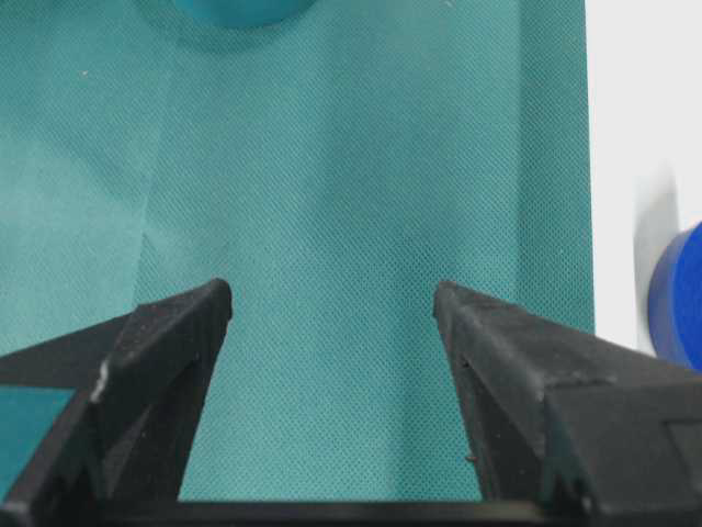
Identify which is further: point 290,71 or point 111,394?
point 290,71

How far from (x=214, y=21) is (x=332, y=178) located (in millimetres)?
73

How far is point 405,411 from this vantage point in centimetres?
22.3

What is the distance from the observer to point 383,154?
0.805 feet

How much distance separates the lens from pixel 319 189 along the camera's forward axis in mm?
242

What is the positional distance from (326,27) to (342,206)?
6.9 cm

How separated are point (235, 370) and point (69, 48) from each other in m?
0.13

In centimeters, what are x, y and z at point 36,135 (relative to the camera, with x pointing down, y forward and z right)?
(-4.8, 24.9, -10.8)

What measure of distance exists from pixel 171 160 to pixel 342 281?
0.07 meters

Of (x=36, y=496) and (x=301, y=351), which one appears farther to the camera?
(x=301, y=351)

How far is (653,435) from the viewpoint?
79 millimetres

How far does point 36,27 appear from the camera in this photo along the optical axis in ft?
0.85

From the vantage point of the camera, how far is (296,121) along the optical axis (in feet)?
0.82

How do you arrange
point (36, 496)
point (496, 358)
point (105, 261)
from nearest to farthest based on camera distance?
point (36, 496) → point (496, 358) → point (105, 261)

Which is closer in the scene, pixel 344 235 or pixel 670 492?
pixel 670 492

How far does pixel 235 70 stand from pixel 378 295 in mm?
97

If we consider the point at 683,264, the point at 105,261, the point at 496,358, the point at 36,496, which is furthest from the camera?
the point at 105,261

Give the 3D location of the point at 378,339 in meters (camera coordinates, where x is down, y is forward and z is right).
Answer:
(0.021, 0.229, 0.010)

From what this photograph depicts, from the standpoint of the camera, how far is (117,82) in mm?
254

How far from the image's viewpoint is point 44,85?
0.25 meters

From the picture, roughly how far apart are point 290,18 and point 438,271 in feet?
0.35

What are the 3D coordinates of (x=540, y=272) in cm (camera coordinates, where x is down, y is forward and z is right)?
(0.0, 23.3, 6.3)

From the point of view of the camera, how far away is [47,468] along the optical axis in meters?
0.08
